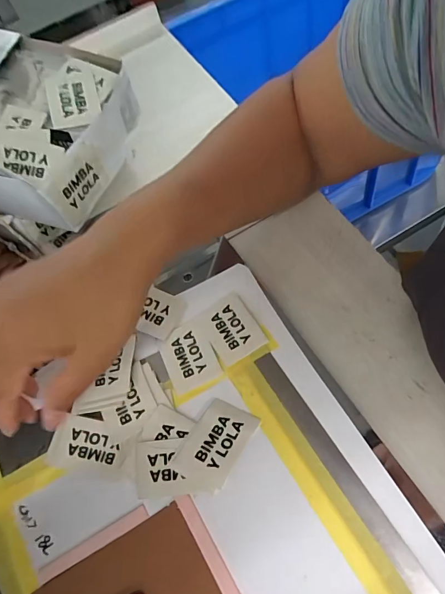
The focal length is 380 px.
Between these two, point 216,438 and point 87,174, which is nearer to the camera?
point 216,438

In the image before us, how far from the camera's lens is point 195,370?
314mm

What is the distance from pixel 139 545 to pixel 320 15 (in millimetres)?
875

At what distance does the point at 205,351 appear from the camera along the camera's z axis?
0.322m

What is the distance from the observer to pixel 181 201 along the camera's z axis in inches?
11.24

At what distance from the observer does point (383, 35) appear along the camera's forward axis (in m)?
0.238

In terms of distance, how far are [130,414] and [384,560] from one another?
0.698 feet

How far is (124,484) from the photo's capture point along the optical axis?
0.278 meters

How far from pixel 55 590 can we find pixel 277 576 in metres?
0.154

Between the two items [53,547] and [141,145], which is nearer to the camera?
[53,547]

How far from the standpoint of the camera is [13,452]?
0.316m

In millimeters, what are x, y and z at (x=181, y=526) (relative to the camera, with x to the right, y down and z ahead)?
(-28, 166, 252)

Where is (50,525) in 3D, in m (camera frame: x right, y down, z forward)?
(-0.124, 0.173, 0.277)

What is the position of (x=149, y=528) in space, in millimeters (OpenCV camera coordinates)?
(-51, 169, 256)

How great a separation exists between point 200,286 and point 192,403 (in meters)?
0.110

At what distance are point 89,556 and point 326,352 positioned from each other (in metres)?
0.235

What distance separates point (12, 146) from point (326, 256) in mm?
285

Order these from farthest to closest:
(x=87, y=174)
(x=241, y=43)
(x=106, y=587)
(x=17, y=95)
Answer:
(x=241, y=43) > (x=17, y=95) > (x=87, y=174) > (x=106, y=587)

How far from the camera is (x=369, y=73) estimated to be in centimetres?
25.7

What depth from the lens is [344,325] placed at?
328 millimetres

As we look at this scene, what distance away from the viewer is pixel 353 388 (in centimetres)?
29.1

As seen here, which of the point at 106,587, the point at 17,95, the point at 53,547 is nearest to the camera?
the point at 106,587
